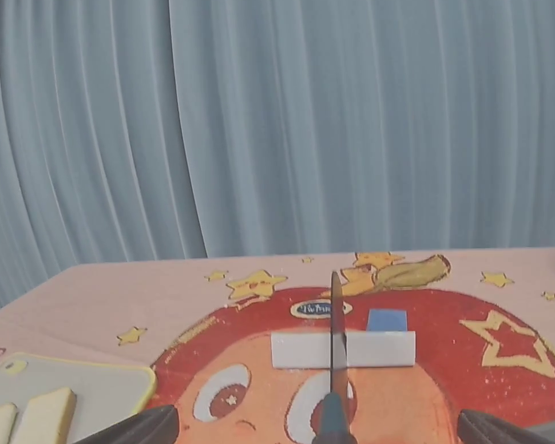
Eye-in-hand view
<question>Camera-to-point column 197, row 218 range? A rough figure will do.</question>
<answer>1.09 metres.</answer>
<question>how far is it point column 197, row 218 to point column 132, row 138
A rough figure will do.</question>
<answer>0.40 metres.</answer>
<question>Say how far point column 159, row 59 is from point column 270, row 381. A rough figure will do.</question>
<answer>1.08 metres.</answer>
<question>How far is point column 250, row 297 from where the picture was taken? A rough figure will do.</question>
<answer>0.36 metres.</answer>
<question>Looking at this photo, what's the depth of point column 132, row 207? A rough figure will do.</question>
<answer>1.19 metres.</answer>
<question>Give the 3D distance separating point column 376, row 171 and point column 132, row 207. A rough figure will do.</question>
<answer>0.95 metres.</answer>
<question>delta depth point column 159, row 59 vs point column 270, row 381? A rough figure will do.</question>
<answer>0.74 metres.</answer>
<question>For point column 376, row 171 and point column 132, row 138, whose distance to the camera is larger?</question>
<answer>Point column 132, row 138.</answer>
